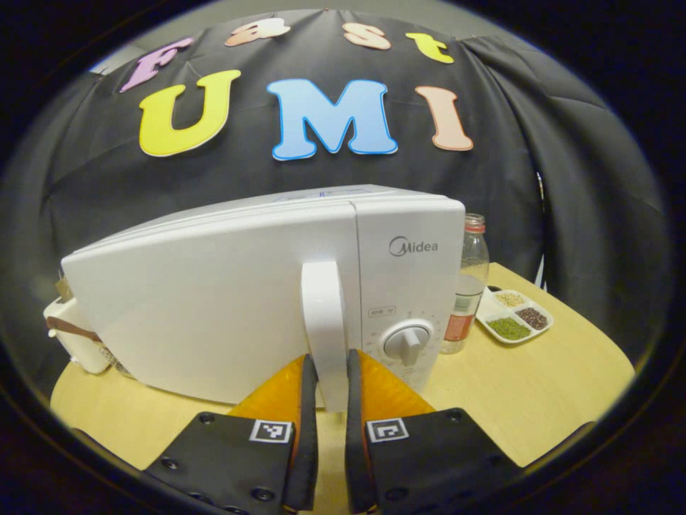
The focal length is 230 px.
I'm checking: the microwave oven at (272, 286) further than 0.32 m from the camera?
No
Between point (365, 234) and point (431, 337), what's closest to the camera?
Point (365, 234)
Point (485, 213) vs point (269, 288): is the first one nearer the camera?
No
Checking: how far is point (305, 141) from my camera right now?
0.548 m
